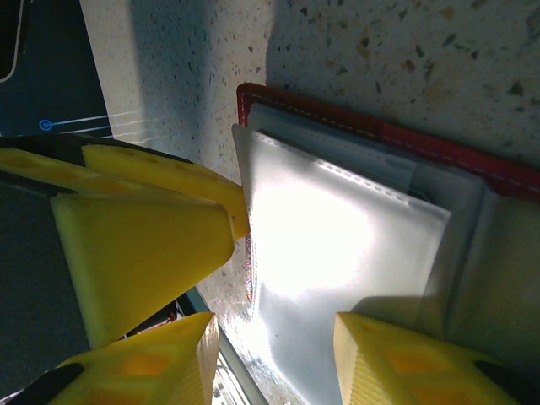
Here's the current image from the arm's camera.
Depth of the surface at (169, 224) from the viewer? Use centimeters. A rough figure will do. around 8 centimeters
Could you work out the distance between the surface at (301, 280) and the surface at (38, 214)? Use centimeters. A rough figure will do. around 7 centimeters
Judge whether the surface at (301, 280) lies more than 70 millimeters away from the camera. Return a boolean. true
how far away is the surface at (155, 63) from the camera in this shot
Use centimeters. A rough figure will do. around 21 centimeters
